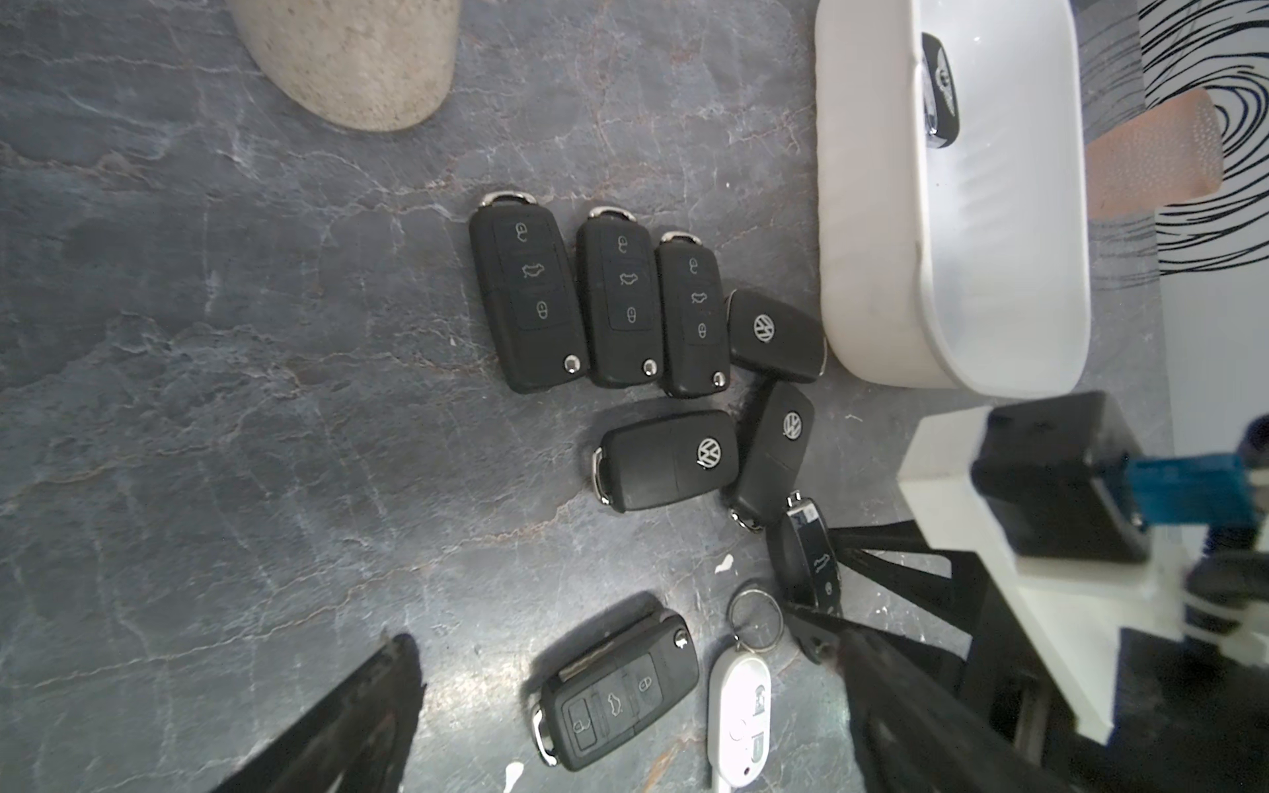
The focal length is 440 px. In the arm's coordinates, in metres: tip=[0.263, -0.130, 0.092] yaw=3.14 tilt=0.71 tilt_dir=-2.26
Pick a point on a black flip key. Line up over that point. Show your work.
Black flip key: pixel (618, 287)
Spot straight below the gripper: (524, 554)
Gap right in the image ≈ 0.032 m
Gap up in the image ≈ 0.097 m
Image right, in the arm's axes = (cos(yaw), sin(yaw)) = (cos(3.14), sin(3.14)) = (-1.000, 0.002)
Image up, in the arm's axes = (-sin(yaw), cos(yaw)) = (-0.002, -1.000)
Move = gap right × image right + gap up × image up = 0.032 × (-1.000, 0.002) + 0.097 × (-0.002, -1.000) = (-0.032, -0.097) m
Goal = tip + move = (0.263, -0.130) + (-0.032, -0.097) = (0.231, -0.227) m
Length of the move = √((-0.032)² + (-0.097)²) = 0.102 m
Lined up before moving (within 0.02 m)? 0.102 ≥ 0.02, so no
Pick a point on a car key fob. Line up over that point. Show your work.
Car key fob: pixel (517, 246)
Spot straight below the gripper: (524, 554)
Gap right in the image ≈ -0.008 m
Gap up in the image ≈ 0.106 m
Image right, in the arm's axes = (cos(yaw), sin(yaw)) = (cos(3.14), sin(3.14)) = (-1.000, 0.002)
Image up, in the arm's axes = (-sin(yaw), cos(yaw)) = (-0.002, -1.000)
Move = gap right × image right + gap up × image up = -0.008 × (-1.000, 0.002) + 0.106 × (-0.002, -1.000) = (0.008, -0.106) m
Goal = tip + move = (0.263, -0.130) + (0.008, -0.106) = (0.271, -0.236) m
Length of the move = √(0.008² + (-0.106)²) = 0.106 m
Lined up before moving (within 0.02 m)? 0.106 ≥ 0.02, so no
